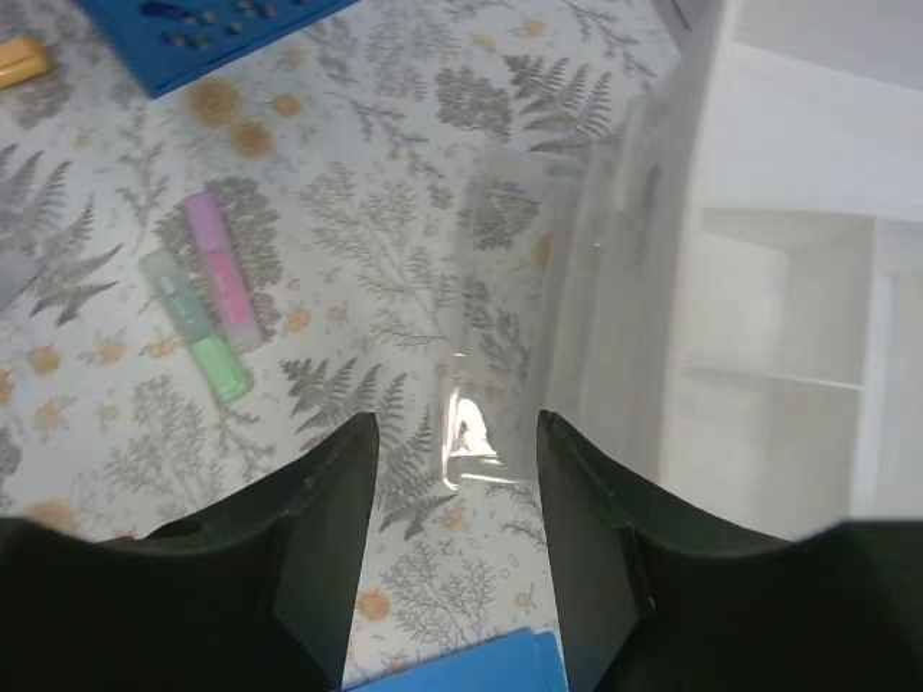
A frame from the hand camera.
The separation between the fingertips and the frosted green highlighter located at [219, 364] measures 305 millimetres.
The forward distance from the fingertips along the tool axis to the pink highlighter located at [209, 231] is 237 millimetres.
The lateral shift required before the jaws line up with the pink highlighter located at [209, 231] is 176 millimetres left.
